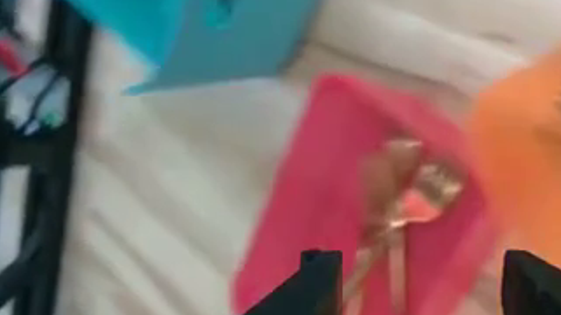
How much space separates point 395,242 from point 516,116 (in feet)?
0.41

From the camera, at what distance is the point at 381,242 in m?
0.37

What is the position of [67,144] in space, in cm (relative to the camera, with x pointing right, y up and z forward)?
(-23.2, 1.3, 68.2)

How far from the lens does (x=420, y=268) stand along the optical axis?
0.35 meters

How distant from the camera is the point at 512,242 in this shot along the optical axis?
30.2 cm

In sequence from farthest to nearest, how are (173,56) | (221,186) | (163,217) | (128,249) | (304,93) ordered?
1. (128,249)
2. (163,217)
3. (221,186)
4. (304,93)
5. (173,56)

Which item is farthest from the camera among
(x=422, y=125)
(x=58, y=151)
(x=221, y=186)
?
(x=58, y=151)

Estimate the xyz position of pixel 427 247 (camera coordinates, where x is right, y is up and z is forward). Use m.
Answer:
(0.093, -0.057, 0.350)

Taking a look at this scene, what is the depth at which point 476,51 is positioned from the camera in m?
0.32

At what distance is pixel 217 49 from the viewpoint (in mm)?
367

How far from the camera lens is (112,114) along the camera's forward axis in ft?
2.06

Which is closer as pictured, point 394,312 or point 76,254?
point 394,312

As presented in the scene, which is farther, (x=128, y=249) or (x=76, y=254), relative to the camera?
(x=76, y=254)

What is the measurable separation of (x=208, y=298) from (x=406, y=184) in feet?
0.82

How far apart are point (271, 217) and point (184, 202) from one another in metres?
0.20

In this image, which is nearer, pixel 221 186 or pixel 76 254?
pixel 221 186

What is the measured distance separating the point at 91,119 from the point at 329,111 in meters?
0.39

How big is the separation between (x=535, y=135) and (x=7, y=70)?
2.071ft

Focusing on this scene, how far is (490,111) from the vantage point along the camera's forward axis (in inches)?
10.07

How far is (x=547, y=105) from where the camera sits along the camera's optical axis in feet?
0.91

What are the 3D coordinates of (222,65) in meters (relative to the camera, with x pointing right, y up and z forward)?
(-0.035, 0.059, 0.382)

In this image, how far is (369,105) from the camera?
0.36 metres

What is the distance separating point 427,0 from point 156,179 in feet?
1.09
